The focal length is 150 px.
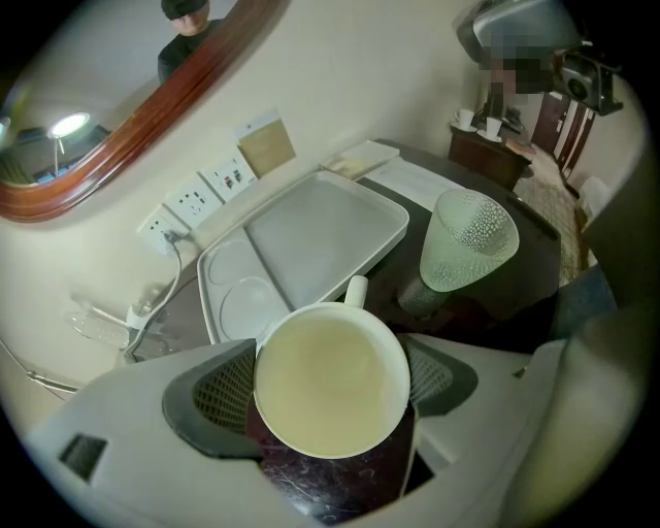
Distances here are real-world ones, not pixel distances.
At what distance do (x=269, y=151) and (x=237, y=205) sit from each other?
14.2 centimetres

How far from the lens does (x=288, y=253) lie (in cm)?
22.6

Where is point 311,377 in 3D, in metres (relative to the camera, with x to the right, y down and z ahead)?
(-0.009, 0.070, 0.081)

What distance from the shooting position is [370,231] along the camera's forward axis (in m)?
0.21

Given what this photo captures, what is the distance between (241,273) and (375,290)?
19.3 cm

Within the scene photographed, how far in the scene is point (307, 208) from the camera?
27.0cm

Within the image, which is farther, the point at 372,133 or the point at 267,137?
the point at 372,133

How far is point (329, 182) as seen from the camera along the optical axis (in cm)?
30.0

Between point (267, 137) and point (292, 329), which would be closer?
point (292, 329)

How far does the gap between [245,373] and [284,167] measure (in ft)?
1.28

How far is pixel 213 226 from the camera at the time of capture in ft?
1.02

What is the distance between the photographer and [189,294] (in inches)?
10.06

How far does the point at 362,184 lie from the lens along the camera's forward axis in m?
0.30

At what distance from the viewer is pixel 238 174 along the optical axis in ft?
0.91

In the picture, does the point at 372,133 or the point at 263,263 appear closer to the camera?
the point at 263,263

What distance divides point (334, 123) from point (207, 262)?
0.43 m

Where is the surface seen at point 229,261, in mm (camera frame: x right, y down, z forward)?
(-164, 0, 239)
